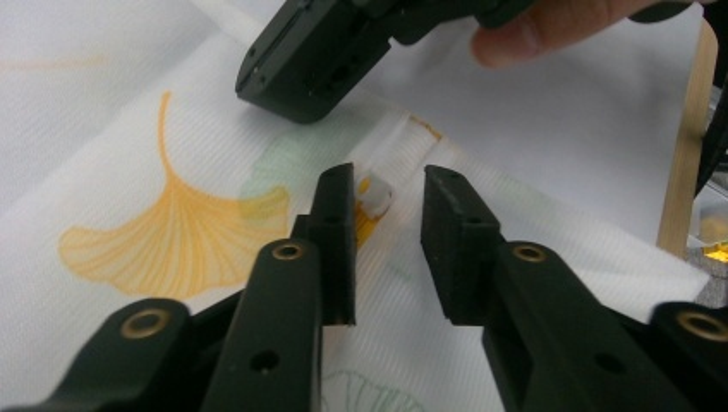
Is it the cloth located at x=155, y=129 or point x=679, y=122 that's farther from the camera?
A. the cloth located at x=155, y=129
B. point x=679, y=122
B

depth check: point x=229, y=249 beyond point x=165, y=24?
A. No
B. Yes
A

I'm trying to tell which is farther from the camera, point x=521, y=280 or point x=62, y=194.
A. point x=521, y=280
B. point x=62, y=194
B

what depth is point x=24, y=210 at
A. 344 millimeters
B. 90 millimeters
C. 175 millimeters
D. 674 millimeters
B

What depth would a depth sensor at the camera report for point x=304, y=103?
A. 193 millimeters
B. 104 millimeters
B

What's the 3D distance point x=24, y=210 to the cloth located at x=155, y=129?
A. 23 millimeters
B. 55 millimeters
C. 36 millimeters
C

